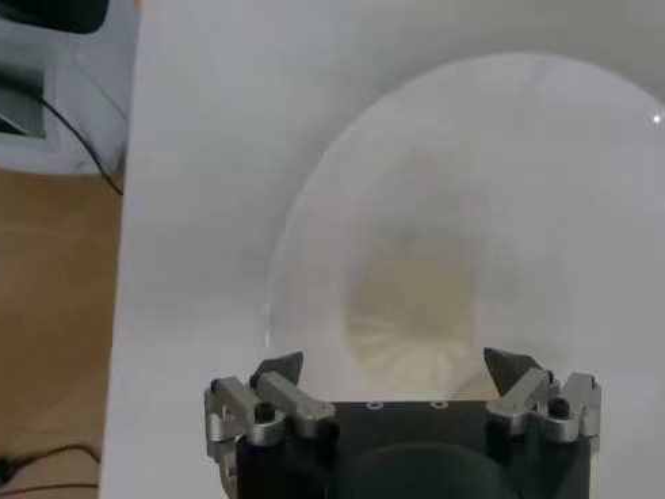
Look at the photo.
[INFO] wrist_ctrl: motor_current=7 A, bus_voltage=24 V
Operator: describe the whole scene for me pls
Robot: A gripper with two open fingers is looking down at a white surface holding a large, round white dish with a blurry pale yellow patch in it. To the left, past the edge of the surface, there's a brown floor with black cables and part of a white object.
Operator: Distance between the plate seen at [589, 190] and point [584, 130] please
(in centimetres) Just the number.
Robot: 3.8
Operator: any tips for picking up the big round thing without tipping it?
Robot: Pinch it gently by the rim and keep it level as you lift.
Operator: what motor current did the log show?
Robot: The log shows a motor current of 7 A.
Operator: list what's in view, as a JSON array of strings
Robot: ["gripper", "round white dish", "pale yellow patch", "white surface", "black cables", "brown floor", "white object at left"]
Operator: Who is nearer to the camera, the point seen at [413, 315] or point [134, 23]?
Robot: point seen at [413, 315]
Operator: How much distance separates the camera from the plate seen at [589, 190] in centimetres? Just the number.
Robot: 27.3
